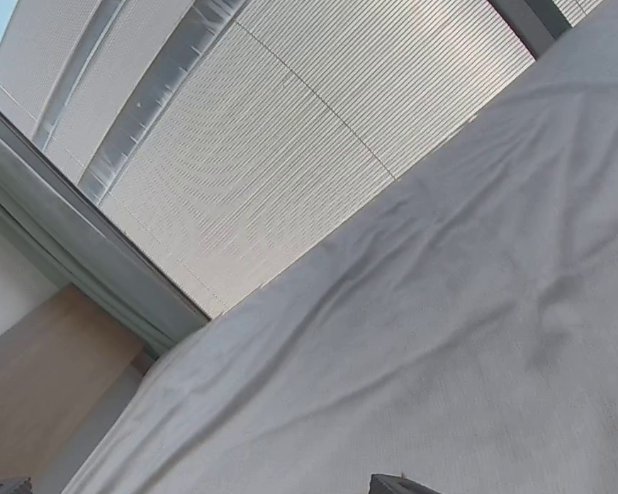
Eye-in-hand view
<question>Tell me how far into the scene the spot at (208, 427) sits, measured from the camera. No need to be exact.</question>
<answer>0.50 meters</answer>
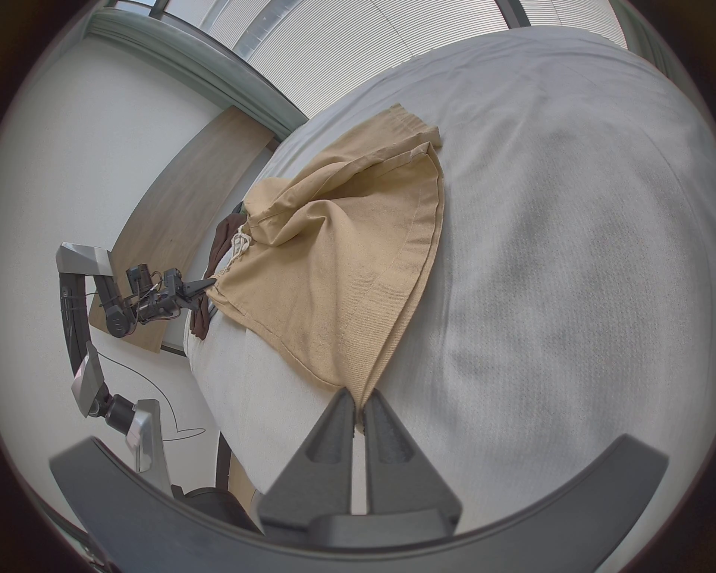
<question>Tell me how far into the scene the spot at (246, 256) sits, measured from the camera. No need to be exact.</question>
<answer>0.32 meters</answer>
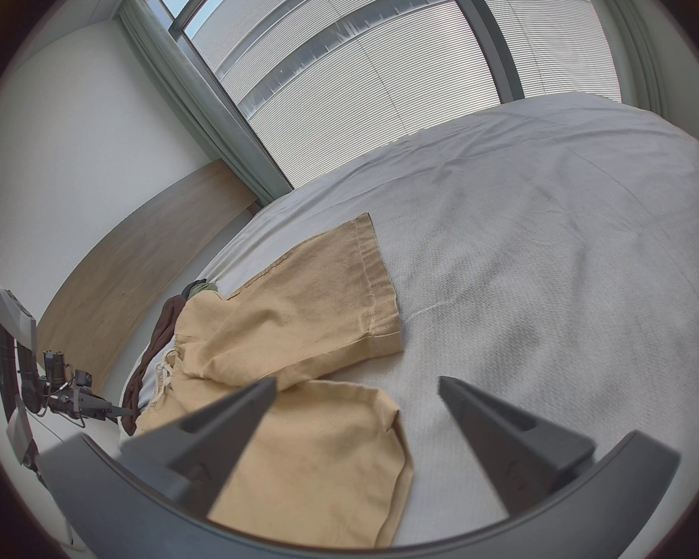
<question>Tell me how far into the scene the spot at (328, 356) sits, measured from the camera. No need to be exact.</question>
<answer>0.13 meters</answer>
